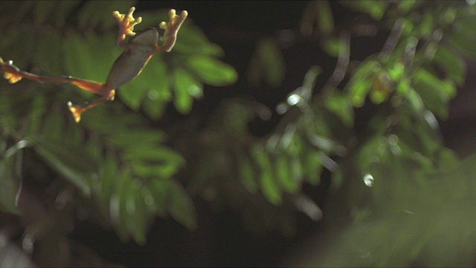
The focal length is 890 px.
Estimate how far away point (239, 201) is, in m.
0.607
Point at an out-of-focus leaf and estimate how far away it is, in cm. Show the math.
Position in the image: (107, 183)
Opposite edges: (103, 214), (110, 155)
Apparent span = sqrt((110 - 103)^2 + (214 - 155)^2) = 59 px
Actual span: about 3.3 cm
Depth = focal length * actual span / apparent span = 890 * 3.3 / 59 = 49.8 cm
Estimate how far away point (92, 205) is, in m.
0.570
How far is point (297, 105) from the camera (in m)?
0.505
